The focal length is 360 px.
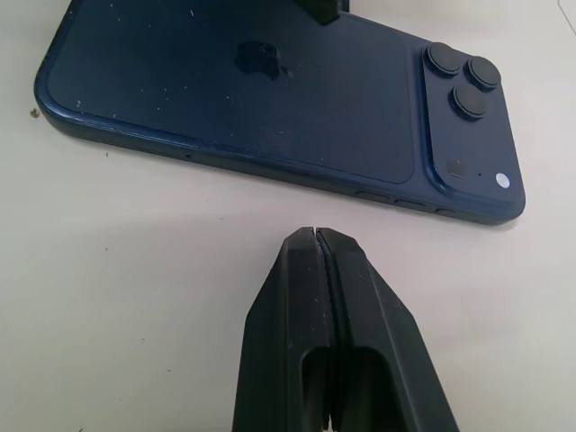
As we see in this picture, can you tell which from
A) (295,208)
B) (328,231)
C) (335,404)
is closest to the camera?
(335,404)

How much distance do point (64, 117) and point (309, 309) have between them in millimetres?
89

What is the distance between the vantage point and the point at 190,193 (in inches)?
4.37

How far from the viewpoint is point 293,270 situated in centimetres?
7.0

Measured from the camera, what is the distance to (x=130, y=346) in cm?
9.3

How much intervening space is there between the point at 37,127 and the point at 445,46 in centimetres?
16.2

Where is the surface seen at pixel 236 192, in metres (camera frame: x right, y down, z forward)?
(-0.015, -0.007, 0.115)

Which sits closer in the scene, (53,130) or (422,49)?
(53,130)

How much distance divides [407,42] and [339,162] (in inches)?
3.01

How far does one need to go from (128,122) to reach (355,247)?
0.07 metres

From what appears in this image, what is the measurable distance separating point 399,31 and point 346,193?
0.08 metres

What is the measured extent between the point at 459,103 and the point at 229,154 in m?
0.10

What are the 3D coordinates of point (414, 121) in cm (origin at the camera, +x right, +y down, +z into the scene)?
(5.1, -3.7, 13.9)

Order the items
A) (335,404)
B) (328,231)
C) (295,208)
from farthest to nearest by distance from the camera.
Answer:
(295,208), (328,231), (335,404)

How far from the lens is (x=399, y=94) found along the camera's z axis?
0.468 feet

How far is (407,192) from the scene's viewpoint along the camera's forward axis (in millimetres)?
125

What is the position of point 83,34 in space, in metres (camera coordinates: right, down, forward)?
(-0.063, -0.057, 0.110)

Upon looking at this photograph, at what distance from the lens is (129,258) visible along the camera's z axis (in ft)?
0.33

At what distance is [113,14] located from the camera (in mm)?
115

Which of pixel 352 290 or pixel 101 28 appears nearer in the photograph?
pixel 352 290

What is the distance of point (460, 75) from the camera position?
0.512 feet

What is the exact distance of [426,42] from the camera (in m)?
0.16

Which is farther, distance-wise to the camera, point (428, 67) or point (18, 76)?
point (428, 67)
